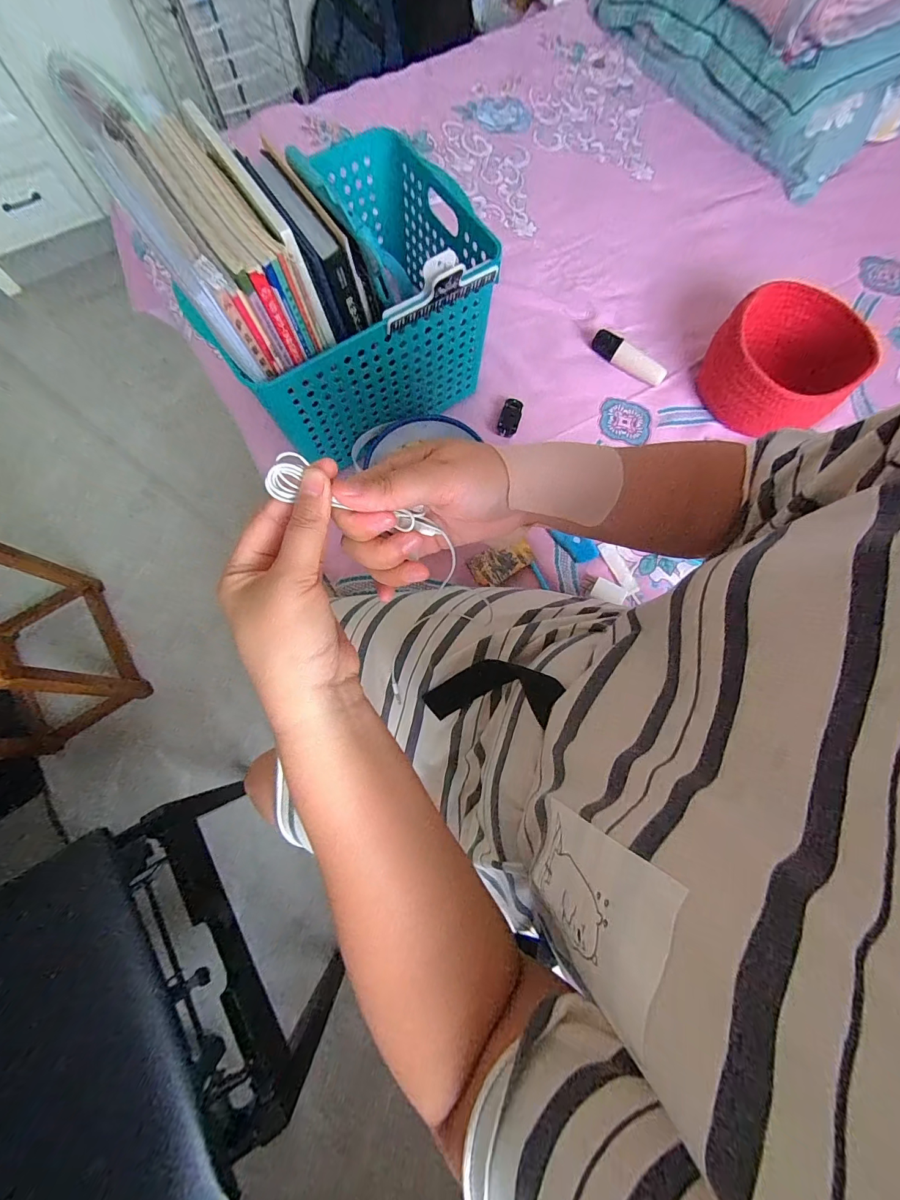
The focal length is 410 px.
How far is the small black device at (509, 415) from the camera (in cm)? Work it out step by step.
Opposite edges: (516, 398), (503, 437)
True size ≈ 6.5 cm
Apparent size = √((516 − 503)² + (437 − 398)²) = 41 px
Distance from the camera = focal length × true size / apparent size = 410 × 6.5 / 41 = 65.0 cm
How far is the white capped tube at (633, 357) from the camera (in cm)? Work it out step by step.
Opposite edges: (593, 334), (661, 383)
True size ≈ 14.2 cm
Apparent size = √((661 − 593)² + (383 − 334)²) = 84 px
Distance from the camera = focal length × true size / apparent size = 410 × 14.2 / 84 = 69.3 cm
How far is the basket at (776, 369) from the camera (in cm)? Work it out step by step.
Opposite edges: (717, 422), (841, 299)
True size ≈ 27.4 cm
Apparent size = √((841 − 717)² + (422 − 299)²) = 175 px
Distance from the camera = focal length × true size / apparent size = 410 × 27.4 / 175 = 64.2 cm
